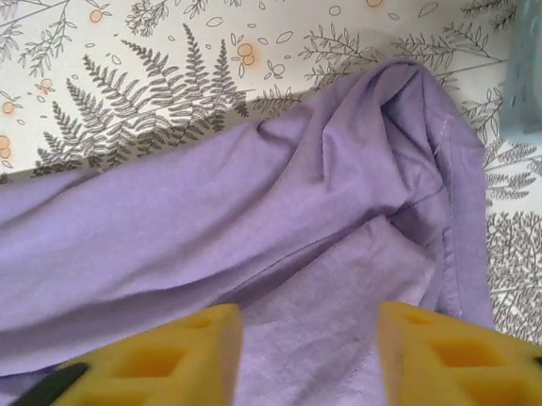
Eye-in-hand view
Prompt: How close are the fingertips to the fabric at (311, 331), distance-wise? Tell me briefly.
Response: It's 99mm.

